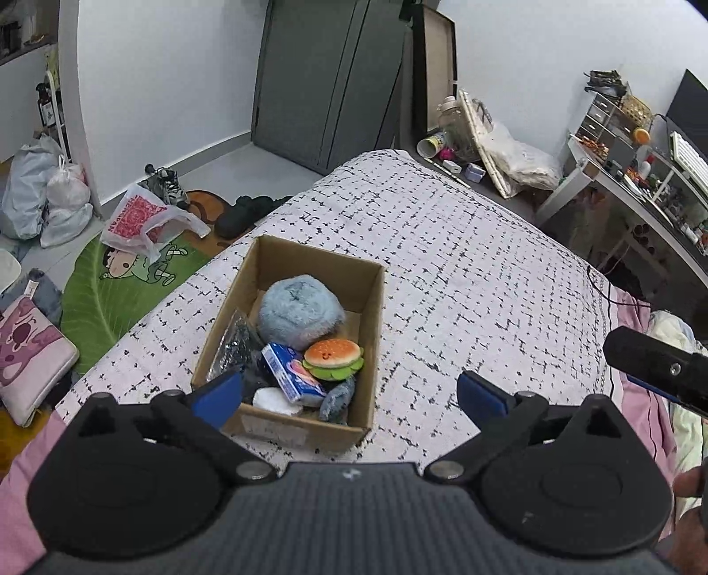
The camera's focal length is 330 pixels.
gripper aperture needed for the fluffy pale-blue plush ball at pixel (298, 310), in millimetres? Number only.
89

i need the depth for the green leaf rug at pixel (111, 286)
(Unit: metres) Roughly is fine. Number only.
0.84

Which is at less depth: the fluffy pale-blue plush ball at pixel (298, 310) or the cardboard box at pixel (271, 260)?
fluffy pale-blue plush ball

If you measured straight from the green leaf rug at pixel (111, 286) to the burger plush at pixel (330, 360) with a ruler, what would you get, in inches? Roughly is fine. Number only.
36

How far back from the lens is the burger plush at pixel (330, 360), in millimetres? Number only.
316

